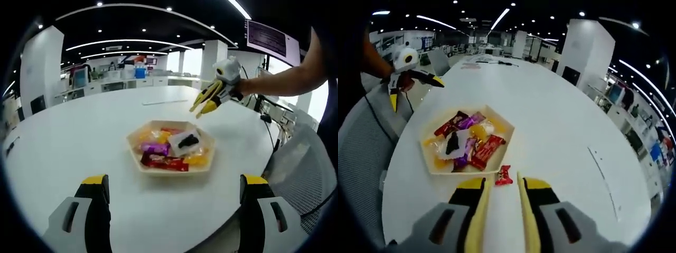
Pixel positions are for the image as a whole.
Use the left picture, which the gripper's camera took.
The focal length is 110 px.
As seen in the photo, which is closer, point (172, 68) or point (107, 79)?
point (107, 79)

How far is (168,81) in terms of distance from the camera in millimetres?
2970

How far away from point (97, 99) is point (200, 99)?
77.9cm

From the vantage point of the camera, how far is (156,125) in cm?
33.4

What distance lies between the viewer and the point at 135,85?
2320mm

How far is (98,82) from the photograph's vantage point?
1.809 metres

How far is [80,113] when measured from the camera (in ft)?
1.462

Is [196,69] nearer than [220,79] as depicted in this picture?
No

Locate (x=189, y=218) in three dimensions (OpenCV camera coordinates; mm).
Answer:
(25, 138, 126)

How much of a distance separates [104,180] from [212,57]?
4.787 metres

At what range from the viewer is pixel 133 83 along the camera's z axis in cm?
236.5

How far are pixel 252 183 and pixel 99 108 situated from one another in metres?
0.657

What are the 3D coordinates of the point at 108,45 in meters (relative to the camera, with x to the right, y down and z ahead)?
(-3.343, -4.286, 3.804)

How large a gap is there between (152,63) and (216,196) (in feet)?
18.154

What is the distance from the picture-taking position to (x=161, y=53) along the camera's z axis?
5608 mm

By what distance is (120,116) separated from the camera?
434mm

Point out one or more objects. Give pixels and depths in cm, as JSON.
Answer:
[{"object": "tray", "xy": [153, 170], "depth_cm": 19.9}]

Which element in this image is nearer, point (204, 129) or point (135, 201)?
point (135, 201)
